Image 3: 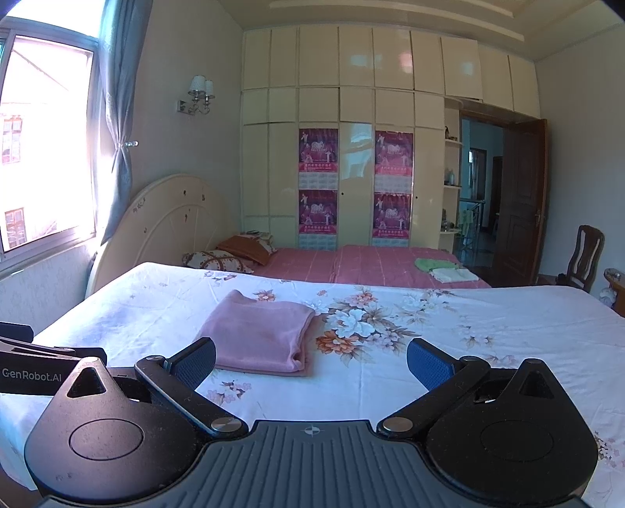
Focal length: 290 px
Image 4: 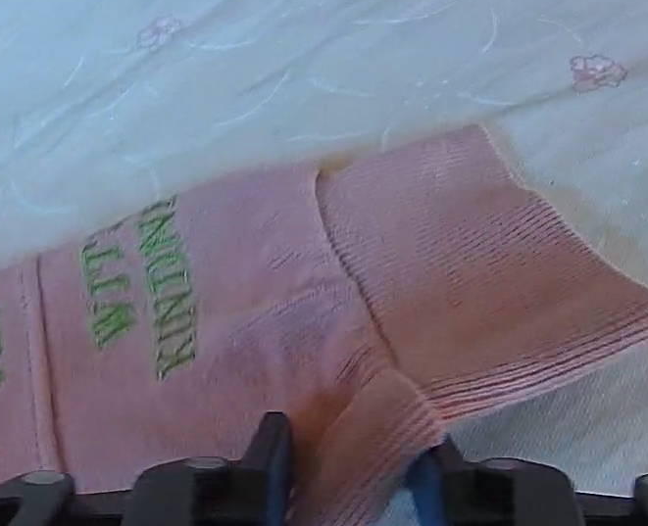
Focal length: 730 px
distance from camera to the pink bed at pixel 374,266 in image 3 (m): 1.89
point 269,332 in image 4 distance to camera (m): 0.18
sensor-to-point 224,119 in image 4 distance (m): 0.26
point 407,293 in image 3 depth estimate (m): 0.87
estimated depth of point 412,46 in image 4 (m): 0.26
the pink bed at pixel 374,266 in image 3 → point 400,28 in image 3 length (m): 2.49
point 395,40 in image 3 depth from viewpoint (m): 2.18
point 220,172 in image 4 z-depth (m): 0.24
